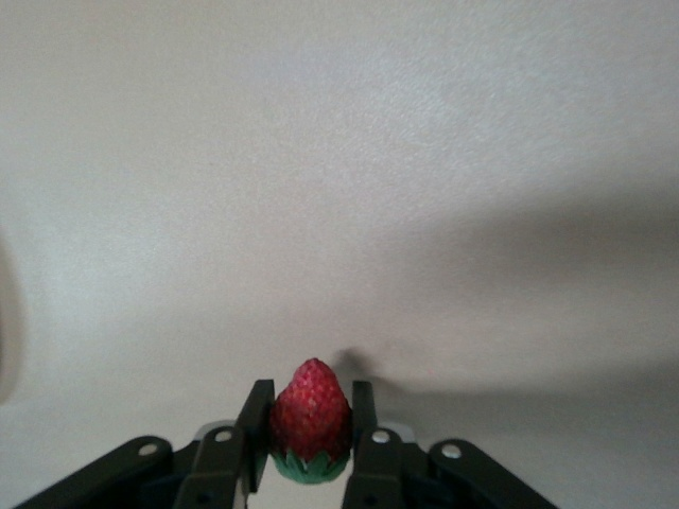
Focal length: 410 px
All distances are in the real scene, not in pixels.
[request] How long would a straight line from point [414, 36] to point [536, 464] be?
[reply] roughly 151 mm
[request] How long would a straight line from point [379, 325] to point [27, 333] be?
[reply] roughly 251 mm
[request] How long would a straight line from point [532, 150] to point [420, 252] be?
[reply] roughly 48 mm
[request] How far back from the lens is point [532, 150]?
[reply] roughly 125 mm
